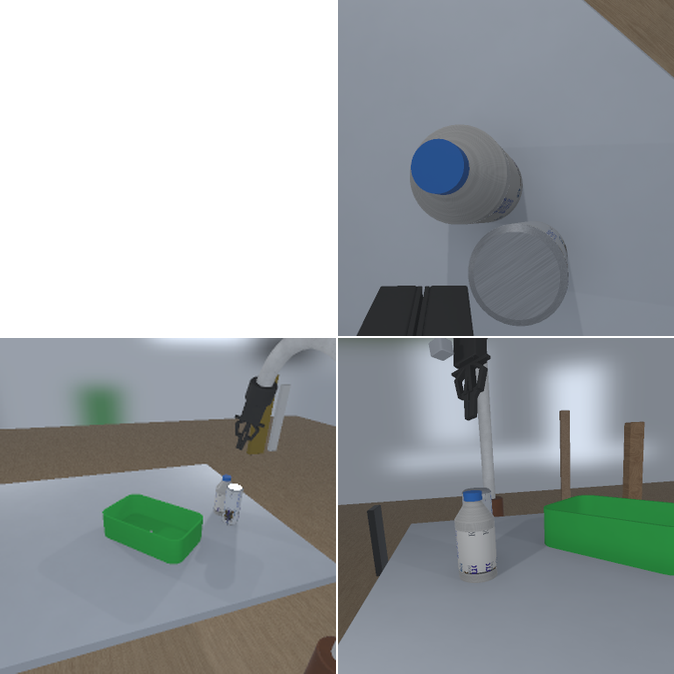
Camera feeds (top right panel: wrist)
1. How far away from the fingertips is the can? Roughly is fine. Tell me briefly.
The can lies roughly 125 millimeters from the fingertips.
